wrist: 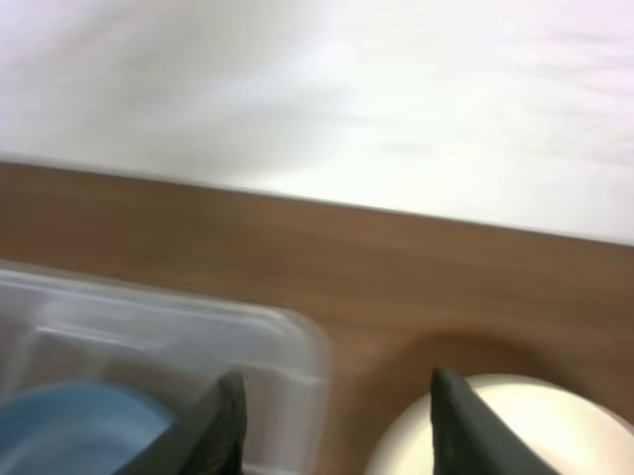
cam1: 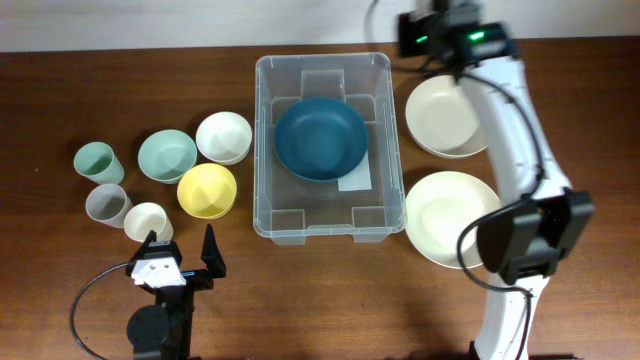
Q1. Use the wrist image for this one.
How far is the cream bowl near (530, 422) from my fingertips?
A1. 27.7 cm.

